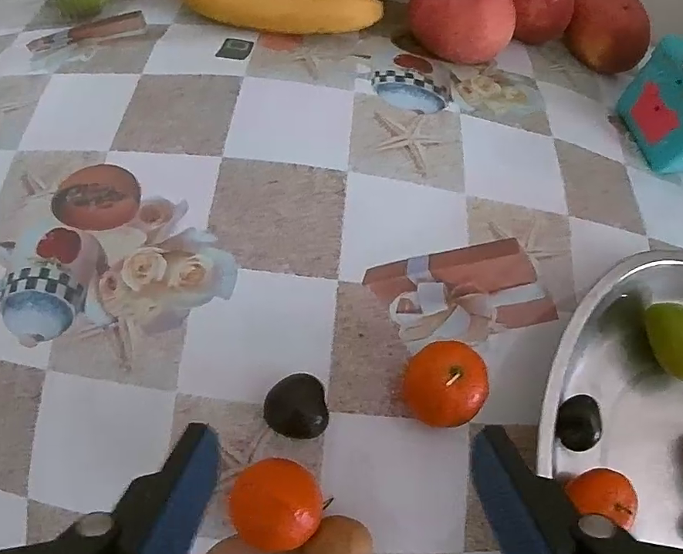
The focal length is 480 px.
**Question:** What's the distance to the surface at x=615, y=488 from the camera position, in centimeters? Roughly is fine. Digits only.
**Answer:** 17

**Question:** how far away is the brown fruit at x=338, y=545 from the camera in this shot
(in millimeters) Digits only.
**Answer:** 157

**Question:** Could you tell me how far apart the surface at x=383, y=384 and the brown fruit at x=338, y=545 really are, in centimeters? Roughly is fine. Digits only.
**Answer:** 7

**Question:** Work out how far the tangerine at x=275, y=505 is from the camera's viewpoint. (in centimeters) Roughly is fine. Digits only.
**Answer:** 15

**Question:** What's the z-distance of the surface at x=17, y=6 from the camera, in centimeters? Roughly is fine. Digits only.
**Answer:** 29

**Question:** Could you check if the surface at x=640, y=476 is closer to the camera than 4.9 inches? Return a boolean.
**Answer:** False

